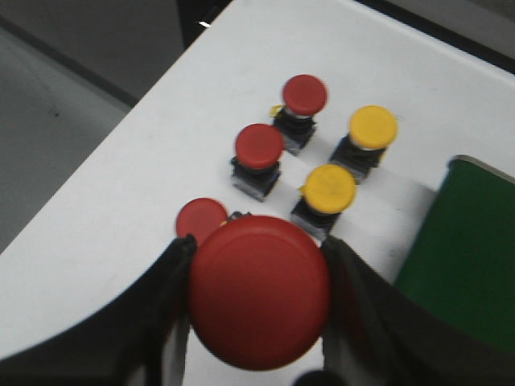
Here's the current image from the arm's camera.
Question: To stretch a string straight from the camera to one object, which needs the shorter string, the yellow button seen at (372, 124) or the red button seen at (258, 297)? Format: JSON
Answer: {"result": "the red button"}

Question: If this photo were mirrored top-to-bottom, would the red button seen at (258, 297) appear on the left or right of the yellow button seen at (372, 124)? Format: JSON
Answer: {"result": "left"}

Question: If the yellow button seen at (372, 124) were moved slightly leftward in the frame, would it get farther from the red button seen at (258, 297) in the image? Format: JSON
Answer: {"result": "no"}

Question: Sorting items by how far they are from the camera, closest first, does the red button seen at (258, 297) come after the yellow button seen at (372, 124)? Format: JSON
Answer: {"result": "no"}

